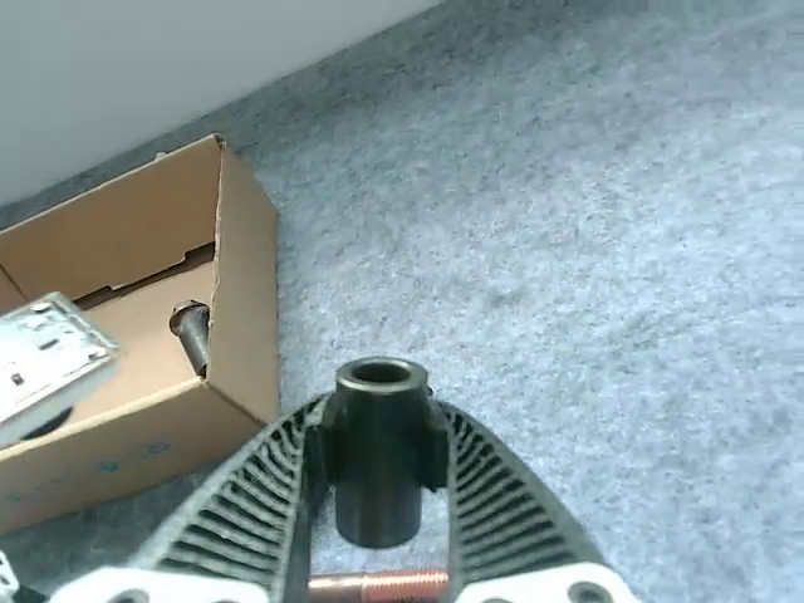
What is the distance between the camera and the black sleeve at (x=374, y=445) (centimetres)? 10.4
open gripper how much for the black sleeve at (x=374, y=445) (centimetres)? 2.3
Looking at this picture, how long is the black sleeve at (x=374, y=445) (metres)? 0.037
